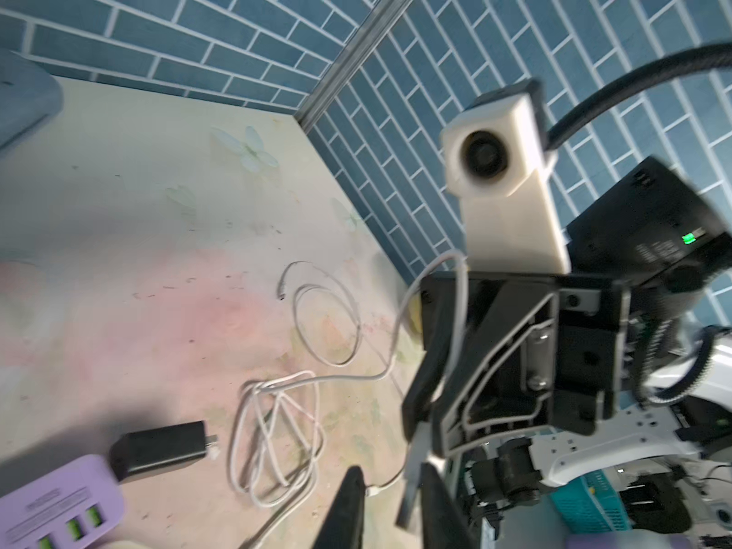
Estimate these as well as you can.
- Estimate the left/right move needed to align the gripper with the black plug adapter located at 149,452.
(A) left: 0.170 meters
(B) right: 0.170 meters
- A
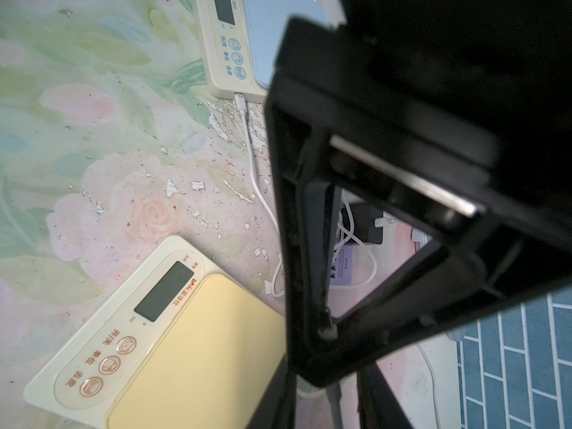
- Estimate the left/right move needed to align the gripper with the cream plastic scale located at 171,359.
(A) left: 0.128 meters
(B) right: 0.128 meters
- A
